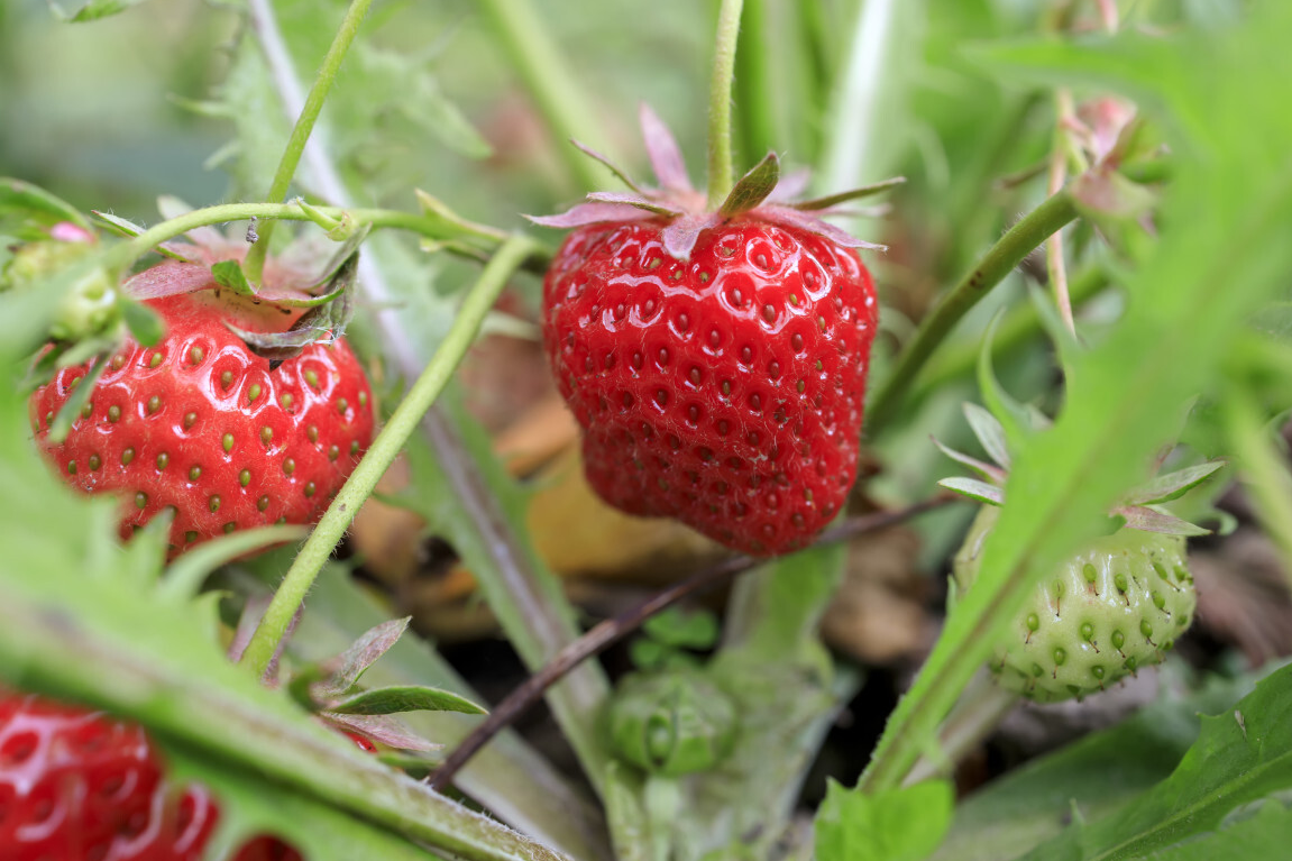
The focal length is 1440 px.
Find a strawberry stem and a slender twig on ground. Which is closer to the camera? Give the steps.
Strawberry stem: at (383, 448), depth ≈ 12.1 cm
Slender twig on ground: at (634, 623), depth ≈ 14.2 cm
Comparison: 12.1 < 14.2
Answer: strawberry stem
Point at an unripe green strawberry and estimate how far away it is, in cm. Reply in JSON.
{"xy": [1089, 612], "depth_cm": 12.8}
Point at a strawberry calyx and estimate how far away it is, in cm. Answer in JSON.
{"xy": [693, 204], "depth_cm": 13.7}
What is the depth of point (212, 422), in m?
0.125
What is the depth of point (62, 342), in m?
0.107
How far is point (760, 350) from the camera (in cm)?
12.7
